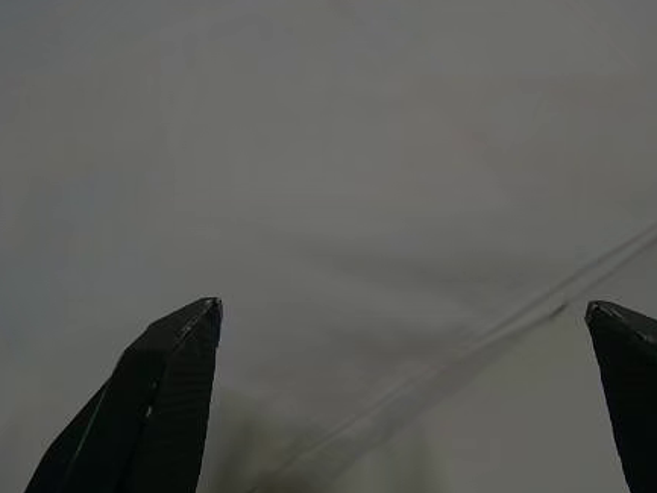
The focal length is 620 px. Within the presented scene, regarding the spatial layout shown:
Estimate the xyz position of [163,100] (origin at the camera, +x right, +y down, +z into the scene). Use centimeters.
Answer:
(-8.4, -7.4, 31.6)

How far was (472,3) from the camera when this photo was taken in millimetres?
367

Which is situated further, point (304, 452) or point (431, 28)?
point (431, 28)

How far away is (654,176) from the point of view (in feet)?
1.103

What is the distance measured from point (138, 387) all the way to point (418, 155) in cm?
24.7

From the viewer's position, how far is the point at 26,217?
27.9cm

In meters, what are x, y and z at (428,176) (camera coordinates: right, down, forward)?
(0.050, -0.035, 0.305)

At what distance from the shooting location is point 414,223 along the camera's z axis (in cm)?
29.4

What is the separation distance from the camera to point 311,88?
1.063 ft

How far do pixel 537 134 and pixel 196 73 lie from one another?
18.5 centimetres

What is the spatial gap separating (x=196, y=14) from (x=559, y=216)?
0.764 ft

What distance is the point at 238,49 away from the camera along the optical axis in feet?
1.109

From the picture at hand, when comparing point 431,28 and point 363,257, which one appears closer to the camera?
point 363,257

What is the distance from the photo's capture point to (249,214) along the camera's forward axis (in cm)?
28.2

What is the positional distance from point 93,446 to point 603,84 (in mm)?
352

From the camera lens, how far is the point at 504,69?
342mm

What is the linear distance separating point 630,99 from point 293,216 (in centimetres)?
21.3

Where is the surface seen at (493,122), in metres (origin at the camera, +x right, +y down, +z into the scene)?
(0.088, -0.067, 0.324)

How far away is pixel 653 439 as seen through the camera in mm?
84

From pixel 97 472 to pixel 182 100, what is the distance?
0.887 feet
